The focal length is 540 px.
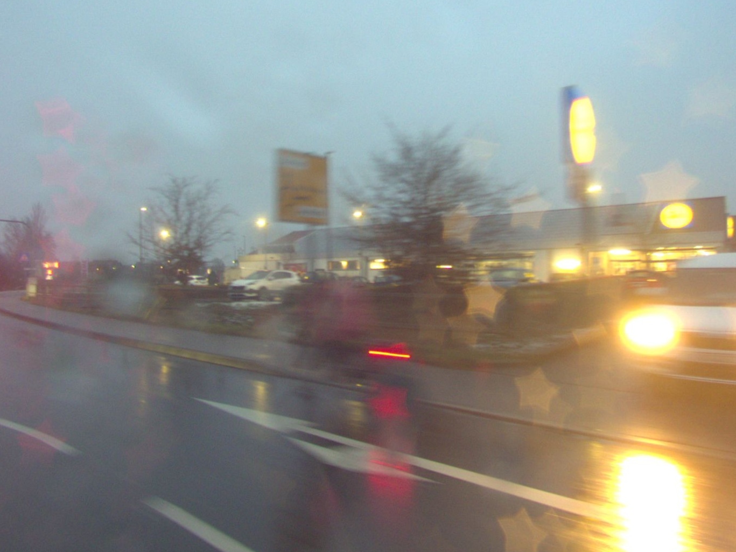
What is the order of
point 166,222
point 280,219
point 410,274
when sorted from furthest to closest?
1. point 166,222
2. point 410,274
3. point 280,219

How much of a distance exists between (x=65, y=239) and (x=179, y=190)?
696 inches

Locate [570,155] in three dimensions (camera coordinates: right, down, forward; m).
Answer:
(5.19, -3.03, 14.55)

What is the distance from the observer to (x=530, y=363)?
869cm

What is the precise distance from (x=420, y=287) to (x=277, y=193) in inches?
334

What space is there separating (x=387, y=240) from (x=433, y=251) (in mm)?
1459

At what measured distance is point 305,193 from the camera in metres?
11.3

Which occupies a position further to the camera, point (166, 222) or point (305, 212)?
point (166, 222)

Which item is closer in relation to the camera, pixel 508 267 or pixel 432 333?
pixel 432 333

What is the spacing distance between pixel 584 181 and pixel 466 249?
372 centimetres

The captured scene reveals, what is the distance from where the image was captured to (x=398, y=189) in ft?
58.4

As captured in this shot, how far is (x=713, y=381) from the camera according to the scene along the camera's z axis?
6.41m

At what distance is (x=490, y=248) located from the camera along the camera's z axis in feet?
59.5

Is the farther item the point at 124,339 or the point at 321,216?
the point at 124,339

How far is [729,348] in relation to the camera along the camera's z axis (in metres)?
6.32

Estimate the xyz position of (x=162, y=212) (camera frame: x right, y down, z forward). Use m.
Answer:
(-11.68, -3.50, 29.36)

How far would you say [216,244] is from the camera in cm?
3040

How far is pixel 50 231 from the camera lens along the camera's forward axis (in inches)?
1538

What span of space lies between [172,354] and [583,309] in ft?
27.4

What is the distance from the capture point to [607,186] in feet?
45.4

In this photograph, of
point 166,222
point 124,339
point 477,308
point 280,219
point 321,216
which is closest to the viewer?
point 280,219

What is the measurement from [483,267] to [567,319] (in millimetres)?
7546

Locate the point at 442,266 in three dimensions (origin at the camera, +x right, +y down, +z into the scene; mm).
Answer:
(2261, -278, 17033)
